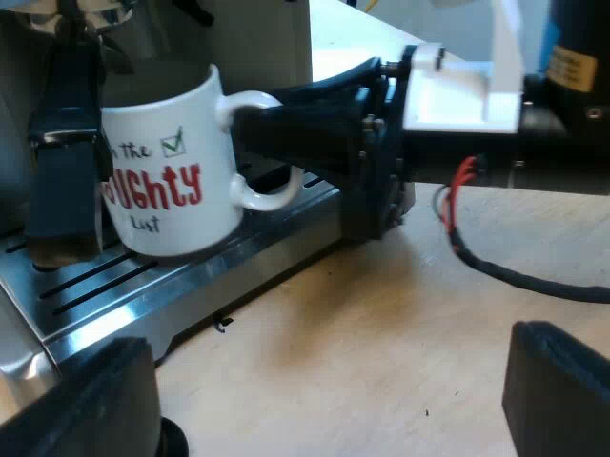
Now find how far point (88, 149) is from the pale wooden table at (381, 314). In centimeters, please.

25.9 centimeters or so.

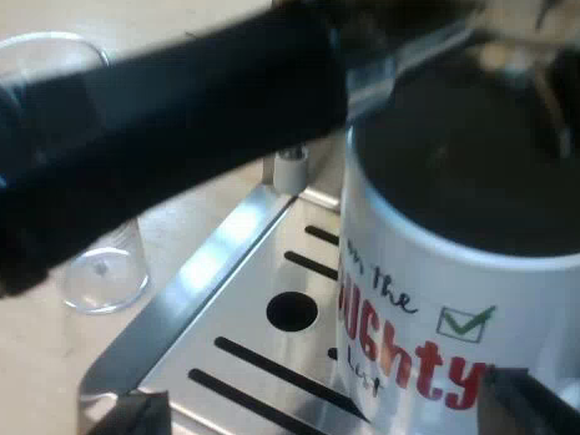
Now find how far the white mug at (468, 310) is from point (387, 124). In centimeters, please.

5.0 centimeters or so.

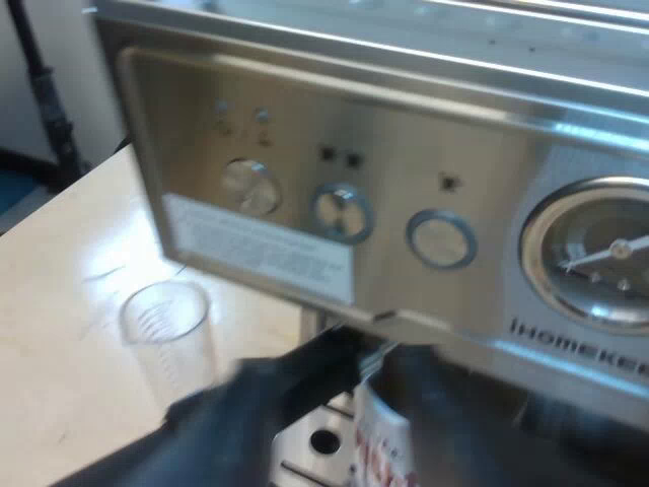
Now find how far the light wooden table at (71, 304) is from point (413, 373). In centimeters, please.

48.0 centimeters or so.

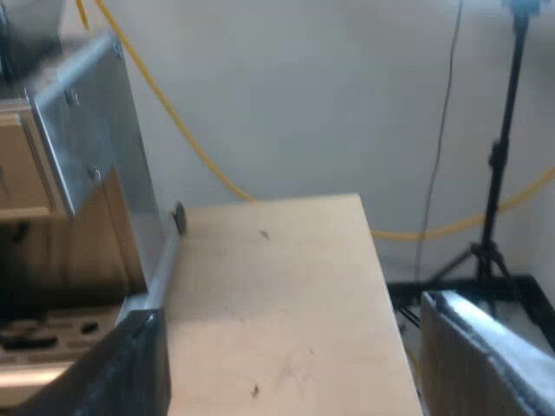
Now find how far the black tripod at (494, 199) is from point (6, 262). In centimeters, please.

97.1 centimeters or so.

